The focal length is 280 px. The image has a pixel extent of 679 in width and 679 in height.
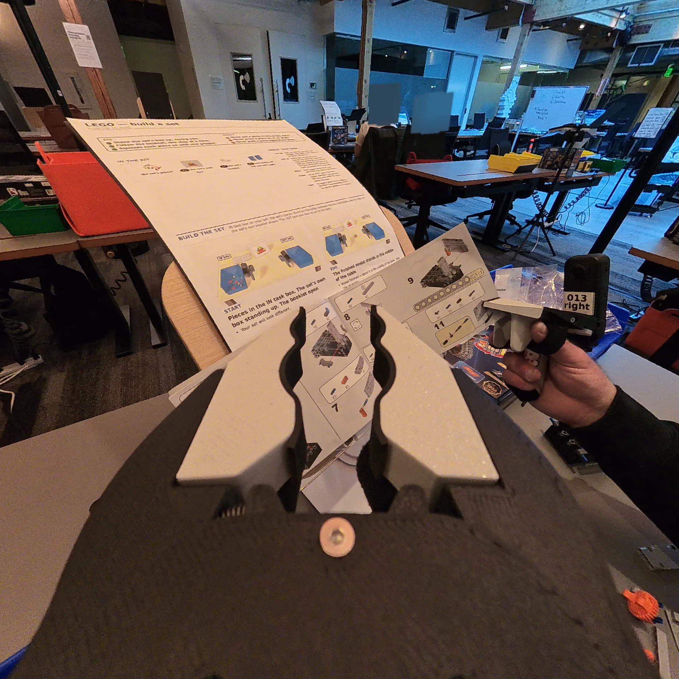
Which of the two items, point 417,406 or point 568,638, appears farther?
point 417,406

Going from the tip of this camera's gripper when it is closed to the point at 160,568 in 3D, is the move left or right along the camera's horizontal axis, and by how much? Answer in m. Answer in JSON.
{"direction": "left", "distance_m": 0.029}

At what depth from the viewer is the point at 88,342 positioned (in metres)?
1.714

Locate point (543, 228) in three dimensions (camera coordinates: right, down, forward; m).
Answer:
(2.042, -1.107, 2.854)

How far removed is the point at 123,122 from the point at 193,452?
1.382ft

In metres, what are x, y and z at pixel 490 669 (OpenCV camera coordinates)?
(0.019, 0.043, 0.037)

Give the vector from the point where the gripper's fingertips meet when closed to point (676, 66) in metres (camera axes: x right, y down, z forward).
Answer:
(5.714, -4.619, 4.681)

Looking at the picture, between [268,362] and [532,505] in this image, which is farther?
[268,362]

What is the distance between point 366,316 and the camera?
322 mm

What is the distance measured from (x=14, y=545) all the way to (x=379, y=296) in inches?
20.88

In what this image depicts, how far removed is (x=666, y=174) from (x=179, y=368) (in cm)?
648.2

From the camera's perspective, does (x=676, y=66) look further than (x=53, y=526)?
Yes

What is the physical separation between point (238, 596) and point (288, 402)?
4.3 cm

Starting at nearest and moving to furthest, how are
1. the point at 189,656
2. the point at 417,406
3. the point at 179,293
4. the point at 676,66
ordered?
the point at 189,656
the point at 417,406
the point at 179,293
the point at 676,66

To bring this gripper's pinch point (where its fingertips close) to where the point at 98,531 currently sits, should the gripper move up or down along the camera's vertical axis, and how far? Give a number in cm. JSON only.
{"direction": "down", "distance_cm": 5.2}

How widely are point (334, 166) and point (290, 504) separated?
1.466ft

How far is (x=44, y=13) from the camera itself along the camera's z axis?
161.05 inches

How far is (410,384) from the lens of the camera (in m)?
0.087

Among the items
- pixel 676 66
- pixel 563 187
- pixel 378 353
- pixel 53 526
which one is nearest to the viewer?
pixel 378 353

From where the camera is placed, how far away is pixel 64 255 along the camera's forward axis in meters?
2.643

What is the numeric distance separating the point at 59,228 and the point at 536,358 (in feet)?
5.886

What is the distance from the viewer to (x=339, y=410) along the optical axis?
267mm

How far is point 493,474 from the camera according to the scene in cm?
6.3

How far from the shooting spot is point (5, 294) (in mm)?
1196

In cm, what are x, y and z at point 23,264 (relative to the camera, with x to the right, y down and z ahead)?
(-129.9, -30.9, 117.1)

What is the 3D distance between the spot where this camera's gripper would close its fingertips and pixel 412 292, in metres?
0.194

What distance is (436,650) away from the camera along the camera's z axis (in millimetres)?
38
